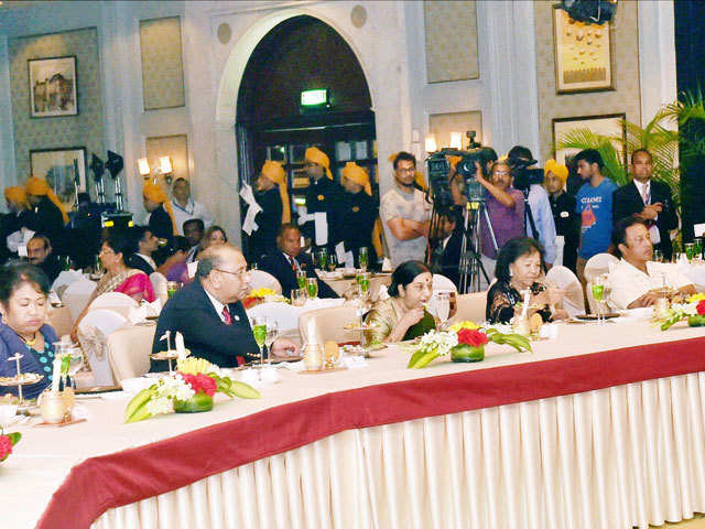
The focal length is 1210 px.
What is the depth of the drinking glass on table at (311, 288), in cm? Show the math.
Endpoints: (311, 277), (313, 299)
True size ≈ 14.0 cm
Size in the image = √((313 − 311)² + (299 − 277)²) = 22 px
Distance = focal length × true size ÷ size in the image = 1210 × 14.0 ÷ 22 = 770.0 cm
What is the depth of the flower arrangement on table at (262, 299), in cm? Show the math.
Endpoints: (243, 305), (285, 298)
True size ≈ 26.3 cm
Size in the image = √((285 − 243)² + (305 − 298)²) = 43 px
Distance = focal length × true size ÷ size in the image = 1210 × 26.3 ÷ 43 = 740.1 cm
